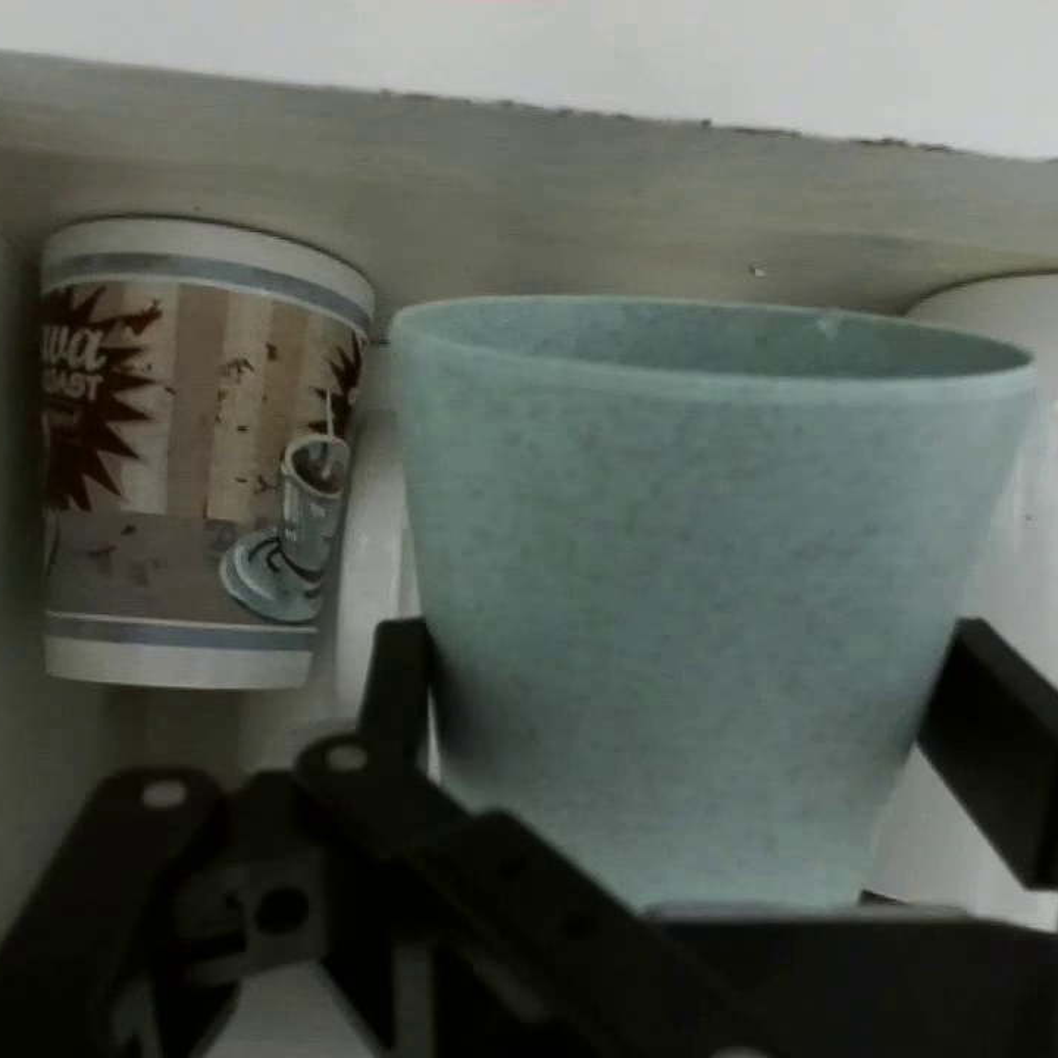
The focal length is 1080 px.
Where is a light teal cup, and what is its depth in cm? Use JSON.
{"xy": [711, 472], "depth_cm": 11.5}
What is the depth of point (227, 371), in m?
0.265
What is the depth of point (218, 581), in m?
0.266
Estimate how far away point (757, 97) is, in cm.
19.7
